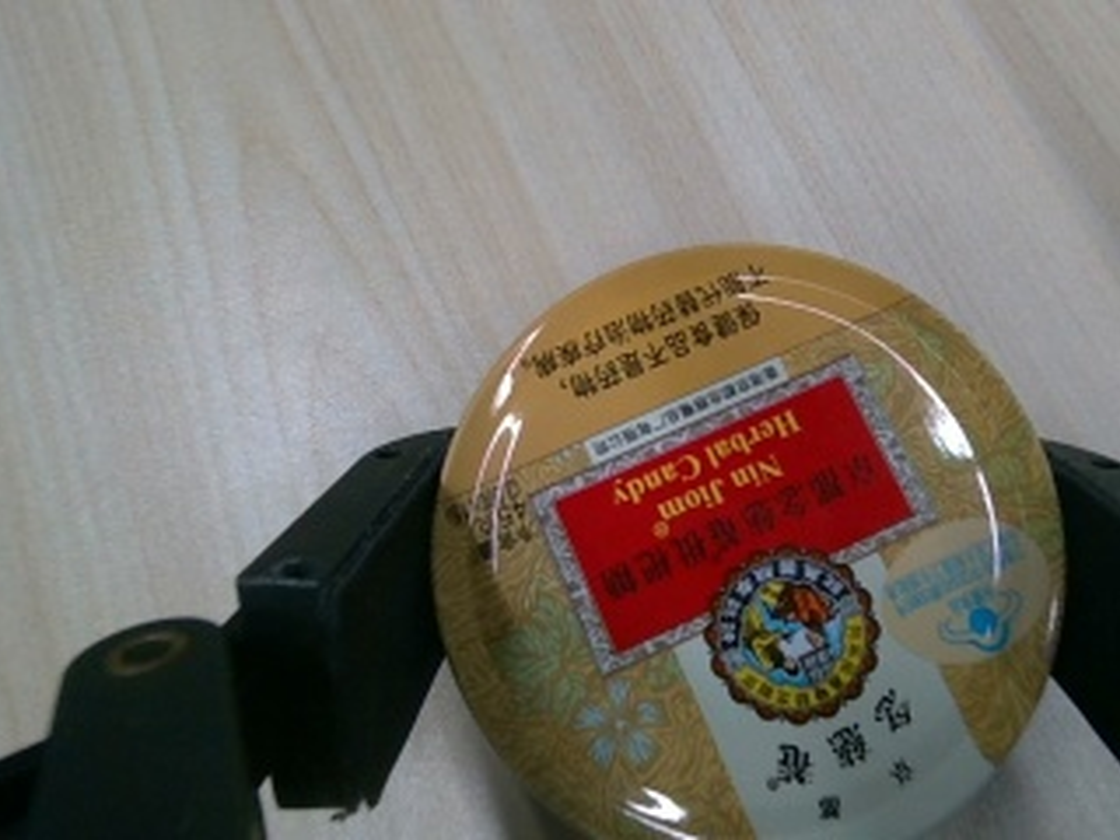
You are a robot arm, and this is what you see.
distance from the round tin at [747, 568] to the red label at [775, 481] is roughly 1 cm
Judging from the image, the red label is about 3 cm long.
